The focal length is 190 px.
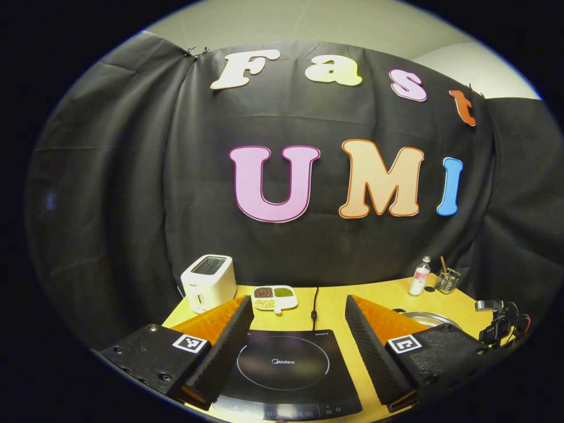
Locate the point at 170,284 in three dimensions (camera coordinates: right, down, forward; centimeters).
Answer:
(-52.3, 36.9, 69.3)

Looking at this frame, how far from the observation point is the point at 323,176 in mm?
593

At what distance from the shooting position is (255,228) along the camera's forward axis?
2.128 ft

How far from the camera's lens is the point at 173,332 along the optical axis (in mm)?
66

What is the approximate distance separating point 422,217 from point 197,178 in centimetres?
89.8

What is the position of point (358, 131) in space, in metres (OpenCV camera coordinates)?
(0.254, -0.317, 0.552)

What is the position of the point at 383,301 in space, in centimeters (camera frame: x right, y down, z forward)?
(34.9, 35.9, 51.7)

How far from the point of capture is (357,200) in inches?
23.24

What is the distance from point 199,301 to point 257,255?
287 millimetres

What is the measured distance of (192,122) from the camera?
60.3cm

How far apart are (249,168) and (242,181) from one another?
55 mm

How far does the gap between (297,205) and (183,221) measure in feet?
1.458

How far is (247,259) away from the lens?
67.0 centimetres

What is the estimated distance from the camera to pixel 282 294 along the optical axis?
602mm

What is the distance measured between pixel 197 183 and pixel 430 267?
1098 millimetres

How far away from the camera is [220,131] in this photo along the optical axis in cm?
60.3

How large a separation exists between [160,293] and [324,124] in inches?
40.18

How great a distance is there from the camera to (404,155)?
1.812 ft
